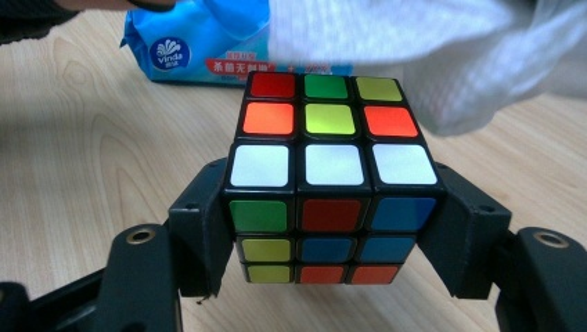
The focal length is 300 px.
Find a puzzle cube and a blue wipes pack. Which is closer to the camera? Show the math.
Puzzle cube: pixel (332, 191), depth ≈ 7.4 cm
Blue wipes pack: pixel (197, 44), depth ≈ 25.2 cm
Comparison: 7.4 < 25.2
Closer to the camera: puzzle cube
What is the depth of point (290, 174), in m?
0.08
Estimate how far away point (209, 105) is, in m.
0.26
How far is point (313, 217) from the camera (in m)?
0.08
